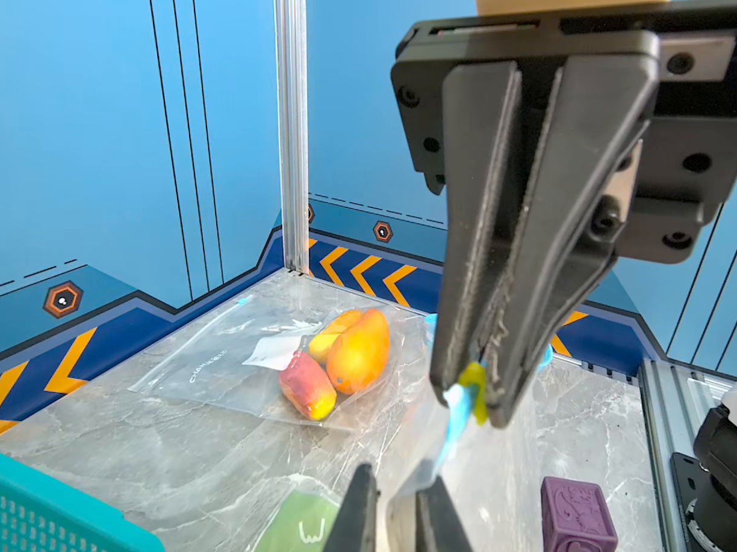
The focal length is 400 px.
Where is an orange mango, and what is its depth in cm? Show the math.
Location: (356, 359)
Edge pixels: (330, 380), (389, 330)
Apparent size = √((389 - 330)² + (380 - 330)²) = 77 px
True size ≈ 11.5 cm
Distance from the camera = focal length × true size / apparent size = 400 × 11.5 / 77 = 59.7 cm
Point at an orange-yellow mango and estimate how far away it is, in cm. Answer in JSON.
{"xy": [320, 344], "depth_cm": 59.7}
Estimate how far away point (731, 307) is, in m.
0.63
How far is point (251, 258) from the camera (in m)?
0.85
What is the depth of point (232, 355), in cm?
62.8
